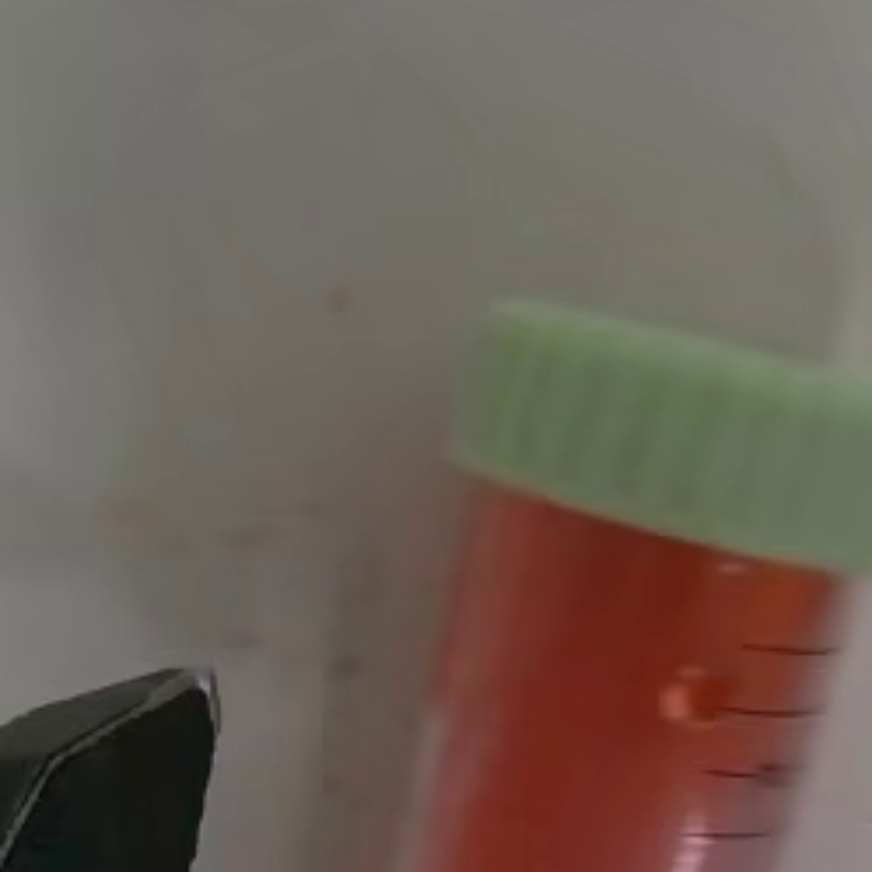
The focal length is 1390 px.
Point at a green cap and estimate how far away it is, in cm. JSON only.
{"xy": [667, 432], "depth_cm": 9.3}
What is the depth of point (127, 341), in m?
0.11
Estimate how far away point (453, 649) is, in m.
0.11
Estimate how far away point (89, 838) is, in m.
0.08
